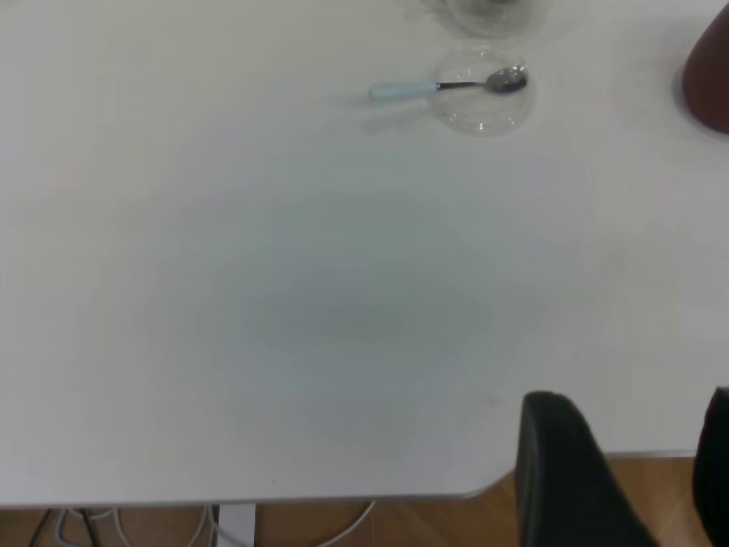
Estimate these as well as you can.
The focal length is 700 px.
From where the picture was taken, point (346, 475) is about 45.1 cm away.
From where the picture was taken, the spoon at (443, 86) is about 58.4 cm away.
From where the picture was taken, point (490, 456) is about 45.7 cm away.
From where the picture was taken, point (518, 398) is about 47.3 cm away.
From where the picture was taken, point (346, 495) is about 44.7 cm away.
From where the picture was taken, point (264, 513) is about 108.8 cm away.
